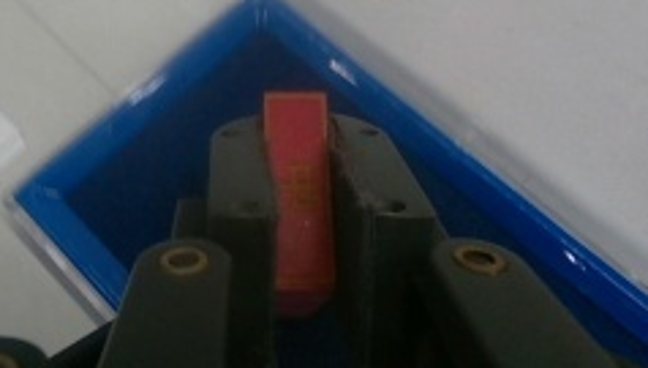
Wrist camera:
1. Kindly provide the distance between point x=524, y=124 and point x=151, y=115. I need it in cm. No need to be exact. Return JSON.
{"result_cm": 10}
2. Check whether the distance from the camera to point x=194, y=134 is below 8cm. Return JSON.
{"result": false}
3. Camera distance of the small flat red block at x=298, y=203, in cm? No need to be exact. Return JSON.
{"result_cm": 10}
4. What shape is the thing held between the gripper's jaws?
A long rectangular block
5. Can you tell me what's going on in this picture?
A dark gray gripper is holding a small red block with gold-colored markings over an open blue box on a pale surface.
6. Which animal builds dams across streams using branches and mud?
The beaver
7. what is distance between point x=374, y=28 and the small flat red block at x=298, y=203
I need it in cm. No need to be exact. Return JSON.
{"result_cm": 9}
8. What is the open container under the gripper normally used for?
It is normally used for holding or storing things.
